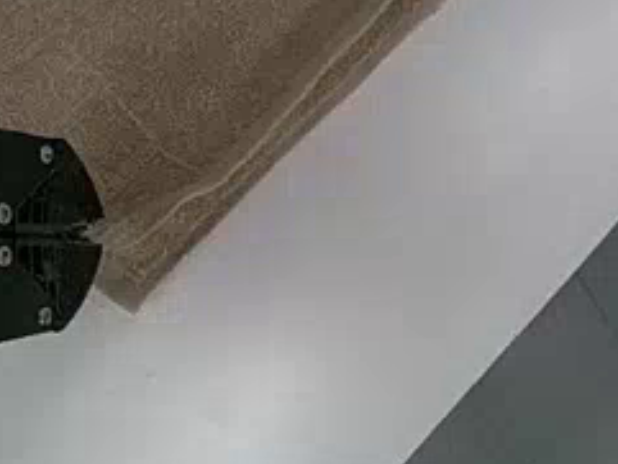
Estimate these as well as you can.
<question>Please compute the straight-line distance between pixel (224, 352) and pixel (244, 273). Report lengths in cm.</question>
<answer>~4.3 cm</answer>
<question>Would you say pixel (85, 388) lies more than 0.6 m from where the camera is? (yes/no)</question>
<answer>no</answer>
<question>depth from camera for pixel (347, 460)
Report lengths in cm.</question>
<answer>~32.5 cm</answer>
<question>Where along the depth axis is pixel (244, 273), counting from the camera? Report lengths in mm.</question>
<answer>~278 mm</answer>
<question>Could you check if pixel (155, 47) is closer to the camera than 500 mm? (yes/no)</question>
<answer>yes</answer>
